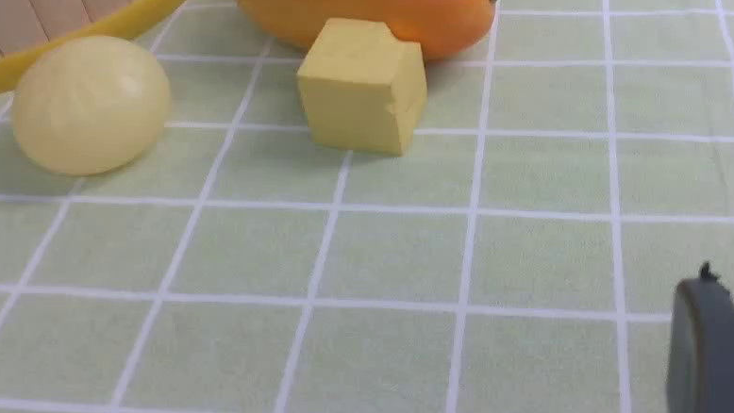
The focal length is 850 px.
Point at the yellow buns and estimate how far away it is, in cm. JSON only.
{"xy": [90, 105], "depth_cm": 29.4}
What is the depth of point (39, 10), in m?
0.34
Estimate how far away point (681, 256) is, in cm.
27.0
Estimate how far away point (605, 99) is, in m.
0.33
